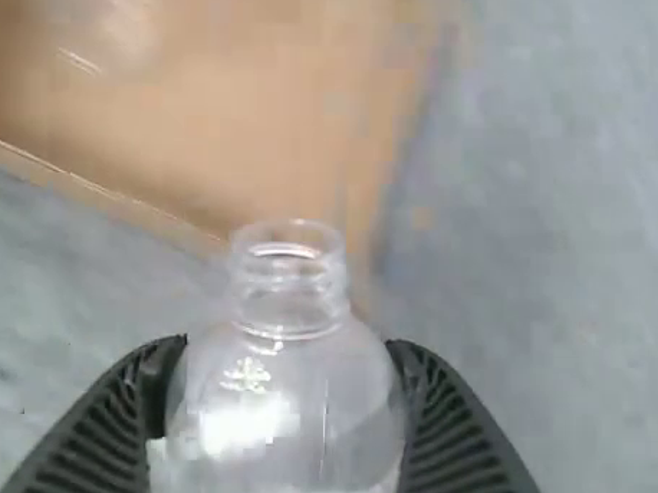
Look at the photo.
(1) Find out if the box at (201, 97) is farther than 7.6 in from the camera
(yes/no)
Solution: Yes.
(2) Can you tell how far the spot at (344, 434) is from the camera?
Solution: 4.6 in.
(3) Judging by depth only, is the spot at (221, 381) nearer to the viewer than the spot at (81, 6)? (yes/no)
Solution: Yes.
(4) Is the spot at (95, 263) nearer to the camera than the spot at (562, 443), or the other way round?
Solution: The spot at (95, 263).
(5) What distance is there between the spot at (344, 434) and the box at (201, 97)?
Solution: 7.5 in.
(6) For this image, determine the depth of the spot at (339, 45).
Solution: 11.5 in.
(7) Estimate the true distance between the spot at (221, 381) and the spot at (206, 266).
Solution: 5.8 in.
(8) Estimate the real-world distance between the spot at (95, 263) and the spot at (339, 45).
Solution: 5.6 in.
